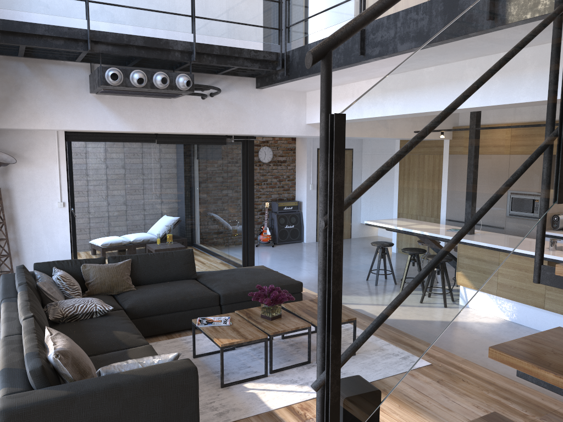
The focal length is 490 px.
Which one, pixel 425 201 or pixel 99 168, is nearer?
pixel 425 201

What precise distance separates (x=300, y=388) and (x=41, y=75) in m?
4.27

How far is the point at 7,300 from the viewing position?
4008 millimetres

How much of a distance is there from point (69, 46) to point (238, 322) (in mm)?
3166

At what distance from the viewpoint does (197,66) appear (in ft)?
19.5

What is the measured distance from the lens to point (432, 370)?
4.07 meters

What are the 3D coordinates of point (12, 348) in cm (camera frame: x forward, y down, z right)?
(301, 80, -166)

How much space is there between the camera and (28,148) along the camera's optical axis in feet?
18.6

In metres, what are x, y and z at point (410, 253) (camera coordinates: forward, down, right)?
(1.15, 0.08, 0.30)

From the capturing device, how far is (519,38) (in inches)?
49.2

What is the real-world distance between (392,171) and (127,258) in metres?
4.66

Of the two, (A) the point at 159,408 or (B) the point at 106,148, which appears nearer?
(A) the point at 159,408

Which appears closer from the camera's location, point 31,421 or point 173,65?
point 31,421

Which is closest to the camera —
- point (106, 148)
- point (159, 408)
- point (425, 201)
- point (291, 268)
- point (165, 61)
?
point (425, 201)

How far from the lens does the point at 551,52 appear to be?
1.32 metres

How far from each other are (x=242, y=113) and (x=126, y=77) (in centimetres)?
182

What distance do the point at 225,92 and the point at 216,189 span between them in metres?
1.49

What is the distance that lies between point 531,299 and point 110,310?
4.50 meters

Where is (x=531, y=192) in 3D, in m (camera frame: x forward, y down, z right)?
(1.35, -0.07, 0.69)

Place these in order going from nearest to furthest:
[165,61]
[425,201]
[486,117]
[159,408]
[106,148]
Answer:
[425,201], [486,117], [159,408], [165,61], [106,148]

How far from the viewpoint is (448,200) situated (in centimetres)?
119

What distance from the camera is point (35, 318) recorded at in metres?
3.33

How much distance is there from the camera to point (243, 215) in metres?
7.32
